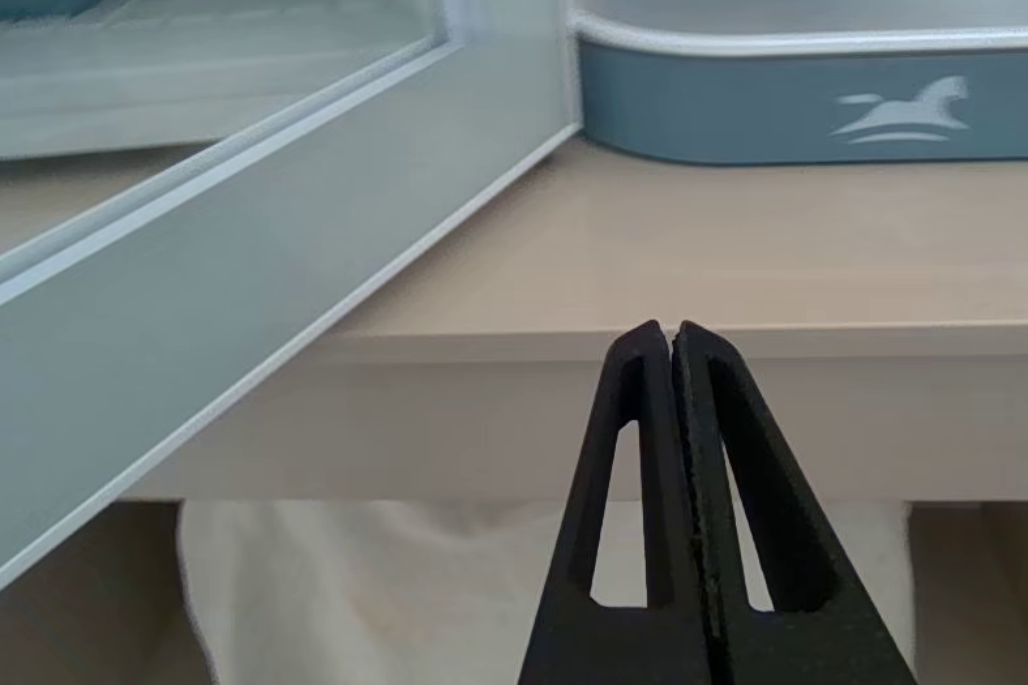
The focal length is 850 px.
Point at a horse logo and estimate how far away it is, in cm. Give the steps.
Position in the image: (899, 107)
Opposite edges: (837, 129), (948, 108)
Span in the image = √((948 − 837)² + (129 − 108)²) = 113 px
Physical span ≈ 4.9 cm
Distance = focal length × physical span ÷ span in the image = 850 × 4.9 ÷ 113 = 36.9 cm
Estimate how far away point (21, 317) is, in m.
0.18
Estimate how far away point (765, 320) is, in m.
0.31
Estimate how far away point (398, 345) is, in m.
0.32
